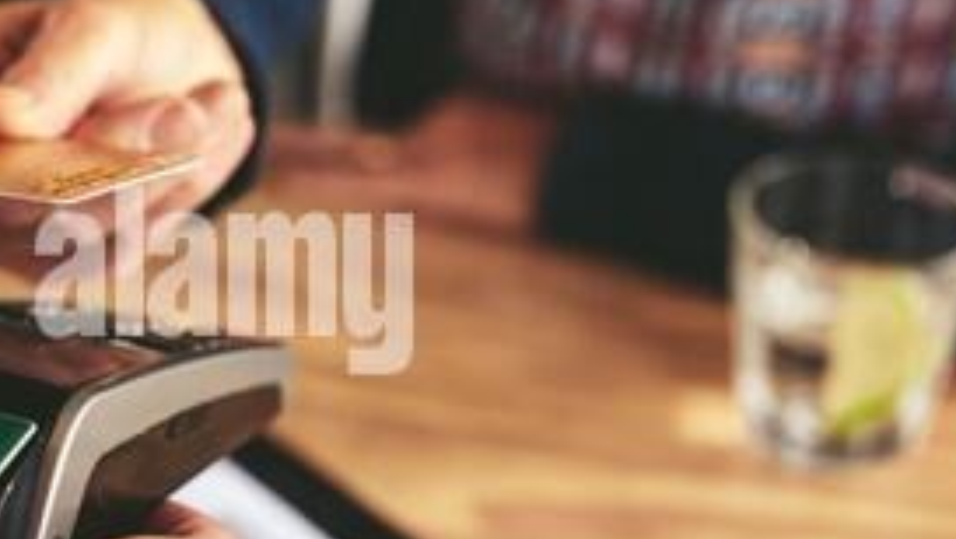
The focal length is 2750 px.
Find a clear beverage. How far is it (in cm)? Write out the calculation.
Position in the image: (849, 299)
Opposite edges: (814, 463), (880, 159)
Size in the image = √((880 − 814)² + (463 − 159)²) = 311 px
Real size ≈ 9.7 cm
Distance = focal length × real size ÷ size in the image = 2750 × 9.7 ÷ 311 = 85.8 cm
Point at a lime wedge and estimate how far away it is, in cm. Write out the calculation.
Position in the image: (877, 351)
Opposite edges: (852, 435), (901, 271)
Size in the image = √((901 − 852)² + (435 − 271)²) = 171 px
Real size ≈ 5.2 cm
Distance = focal length × real size ÷ size in the image = 2750 × 5.2 ÷ 171 = 83.6 cm
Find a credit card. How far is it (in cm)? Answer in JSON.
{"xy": [12, 169], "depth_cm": 55.0}
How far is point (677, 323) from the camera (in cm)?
94.1
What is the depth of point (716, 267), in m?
0.97
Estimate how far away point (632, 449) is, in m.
0.86
